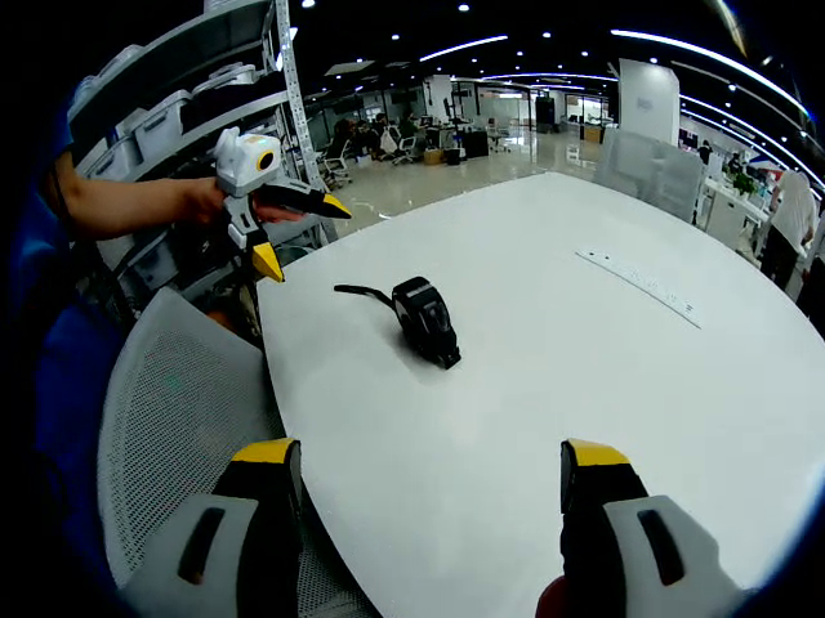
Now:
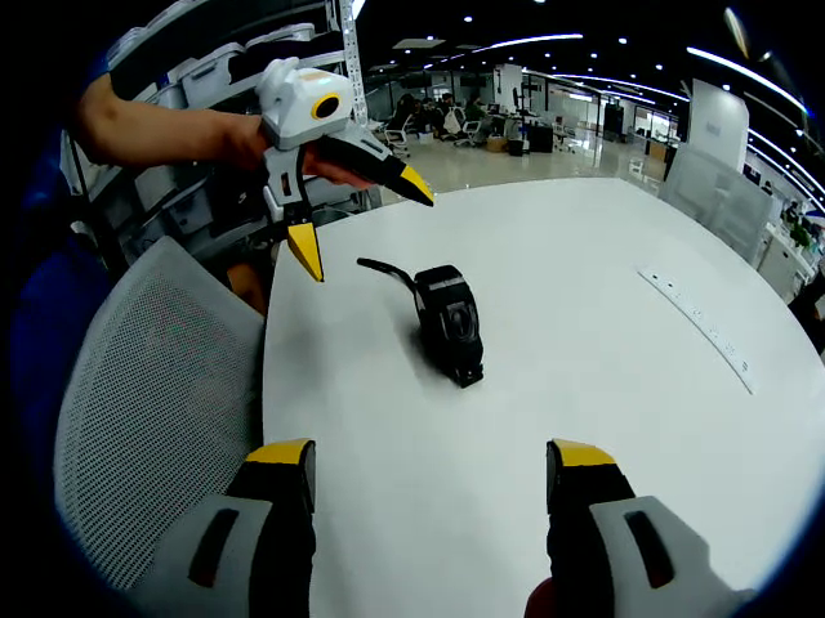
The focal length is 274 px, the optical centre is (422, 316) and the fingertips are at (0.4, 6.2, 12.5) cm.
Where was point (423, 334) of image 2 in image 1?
[406, 334]
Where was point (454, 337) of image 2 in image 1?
[433, 329]
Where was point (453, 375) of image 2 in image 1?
[437, 360]
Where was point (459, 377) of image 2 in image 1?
[442, 361]
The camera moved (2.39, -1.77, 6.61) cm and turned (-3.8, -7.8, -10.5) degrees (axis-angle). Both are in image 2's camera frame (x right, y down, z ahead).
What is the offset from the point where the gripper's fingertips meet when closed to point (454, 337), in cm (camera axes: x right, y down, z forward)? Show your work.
In image 1: (433, 329)
Lens distortion: small
With the camera's turn undone = (433, 329) rotated by (3.8, 7.8, 10.5) degrees = (470, 316)
Disparity in y = 316 - 337 = -21 px
Pixels from centre = 316 - 316 = 0 px
Depth = (focal length * move down - pixels from centre * move ahead) / disparity = (274 * (-1.77) - 0 * 6.61) / (-21) = (-484.98 - 0) / (-21) = -484.98 / (-21) = 23.1 cm
Right of the camera = (x - centre x) * depth / focal length = (454 - 422) * 23.1 / 274 = 2.7 cm
Down from the camera = (y - centre y) * depth / focal length = (337 - 316) * 23.1 / 274 = 1.8 cm
Offset = (right, down, depth) - fingertips = (2.7, 1.8, 23.1) - (0.4, 6.2, 12.5) = (2.3, -4.4, 10.6) cm
Between the fingers? no
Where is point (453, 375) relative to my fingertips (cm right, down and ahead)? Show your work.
In image 1: (437, 360)
Lens distortion: small
With the camera's turn undone = (437, 360) rotated by (3.8, 7.8, 10.5) degrees = (468, 348)
Disparity in y = 348 - 375 = -27 px
Pixels from centre = 348 - 316 = 32 px
Depth = (focal length * move down - pixels from centre * move ahead) / disparity = (274 * (-1.77) - 32 * 6.61) / (-27) = (-484.98 - 211.52) / (-27) = -696.5 / (-27) = 25.8 cm
Right of the camera = (x - centre x) * depth / focal length = (453 - 422) * 25.8 / 274 = 2.9 cm
Down from the camera = (y - centre y) * depth / focal length = (375 - 316) * 25.8 / 274 = 5.6 cm
Offset = (right, down, depth) - fingertips = (2.9, 5.6, 25.8) - (0.4, 6.2, 12.5) = (2.5, -0.6, 13.3) cm
Between the fingers? no
